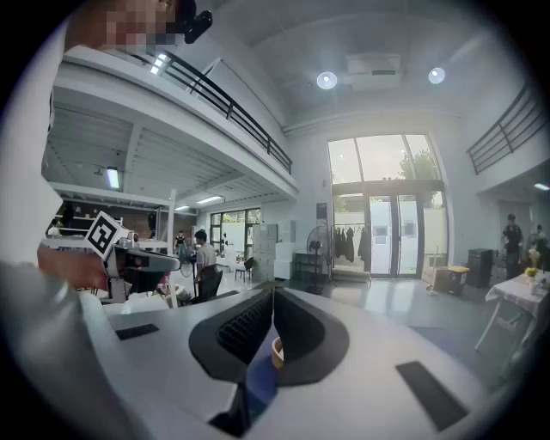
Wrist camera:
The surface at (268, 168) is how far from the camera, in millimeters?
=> Approximately 2592 mm
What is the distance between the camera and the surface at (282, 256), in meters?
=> Approximately 3.546 m
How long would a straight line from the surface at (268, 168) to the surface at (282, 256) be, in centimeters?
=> Approximately 232.5 cm
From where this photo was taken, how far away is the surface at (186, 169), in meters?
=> Approximately 2.412 m
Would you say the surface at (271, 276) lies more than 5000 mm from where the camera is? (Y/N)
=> N
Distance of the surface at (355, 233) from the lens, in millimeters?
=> Approximately 3166 mm
